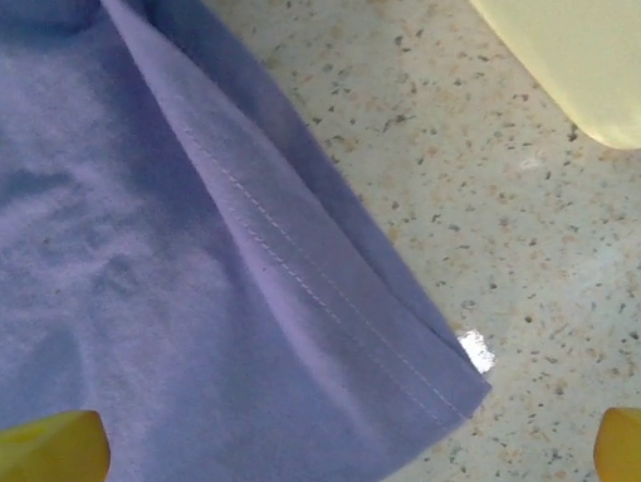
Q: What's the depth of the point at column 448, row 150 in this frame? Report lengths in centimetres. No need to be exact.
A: 16 cm, roughly.
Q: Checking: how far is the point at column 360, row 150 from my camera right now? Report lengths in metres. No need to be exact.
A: Depth: 0.16 m.
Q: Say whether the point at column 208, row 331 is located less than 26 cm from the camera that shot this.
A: Yes.
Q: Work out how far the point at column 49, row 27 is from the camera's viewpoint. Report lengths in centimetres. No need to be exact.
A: 15 cm from the camera.
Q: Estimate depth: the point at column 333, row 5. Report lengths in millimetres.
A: It's roughly 155 mm from the lens.
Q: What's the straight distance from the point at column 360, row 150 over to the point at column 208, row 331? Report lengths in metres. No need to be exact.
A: About 0.08 m apart.
